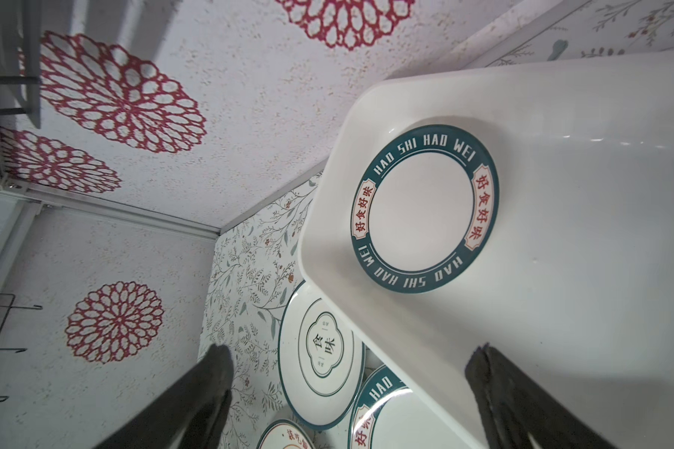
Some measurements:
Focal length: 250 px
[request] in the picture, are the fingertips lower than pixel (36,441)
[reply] No.
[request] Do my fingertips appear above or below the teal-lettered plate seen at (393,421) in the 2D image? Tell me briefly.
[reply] In the 2D image, the fingertips are above the teal-lettered plate seen at (393,421).
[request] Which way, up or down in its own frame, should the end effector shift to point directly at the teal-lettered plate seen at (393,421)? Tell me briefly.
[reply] It's down.
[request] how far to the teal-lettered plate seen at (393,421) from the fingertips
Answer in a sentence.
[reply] The distance separating the teal-lettered plate seen at (393,421) from the fingertips is 0.235 m.
